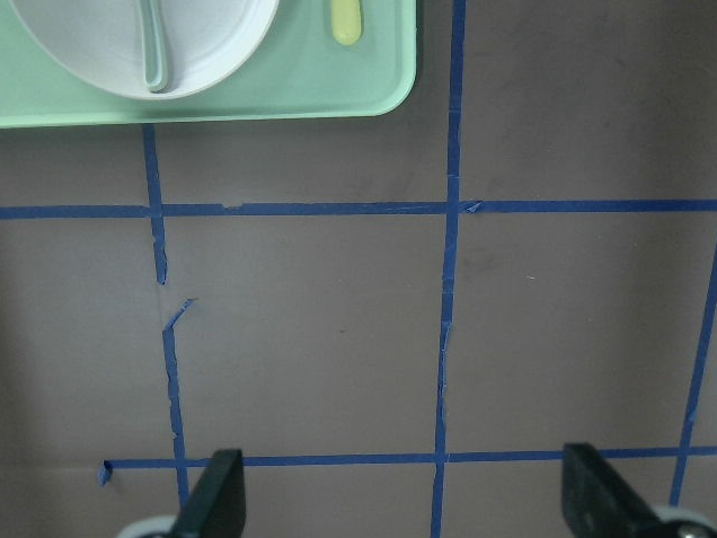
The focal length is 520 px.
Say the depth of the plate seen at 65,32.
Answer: about 0.389 meters
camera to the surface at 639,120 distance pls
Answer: about 0.418 meters
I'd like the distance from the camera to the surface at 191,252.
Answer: about 0.435 meters
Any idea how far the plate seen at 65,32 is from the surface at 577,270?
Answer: about 0.448 meters
